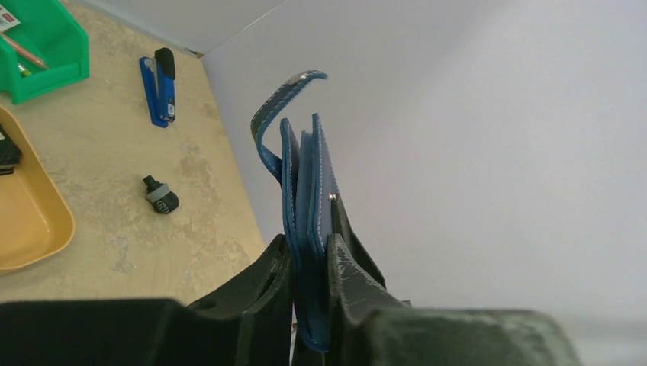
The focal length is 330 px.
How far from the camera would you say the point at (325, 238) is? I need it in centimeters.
12.9 centimeters

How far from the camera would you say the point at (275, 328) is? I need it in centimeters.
7.6 centimeters

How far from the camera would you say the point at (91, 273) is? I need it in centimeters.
41.9 centimeters

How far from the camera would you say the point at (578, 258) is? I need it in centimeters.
60.0 centimeters

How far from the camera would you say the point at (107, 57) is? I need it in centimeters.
57.1 centimeters

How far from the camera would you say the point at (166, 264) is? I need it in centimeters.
52.4 centimeters

